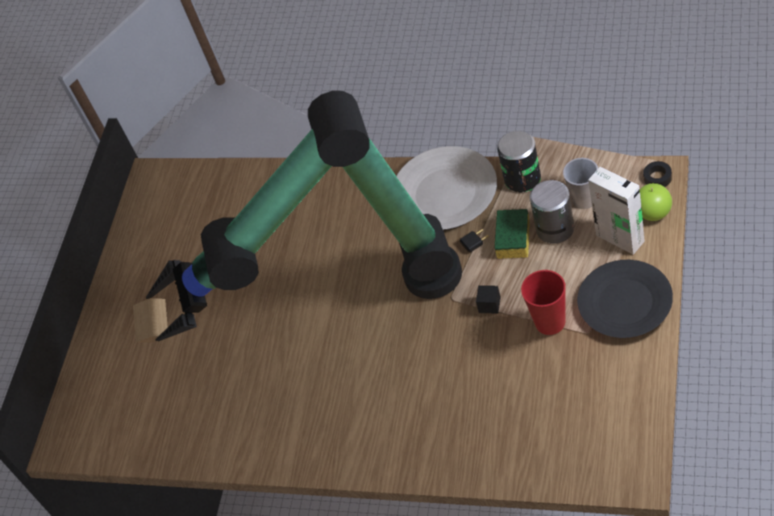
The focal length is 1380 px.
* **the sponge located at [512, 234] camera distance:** 2.6 metres
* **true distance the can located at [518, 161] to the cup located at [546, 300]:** 0.3 metres
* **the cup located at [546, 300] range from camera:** 2.5 metres
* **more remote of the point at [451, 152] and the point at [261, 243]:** the point at [451, 152]
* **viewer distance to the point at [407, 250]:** 2.5 metres
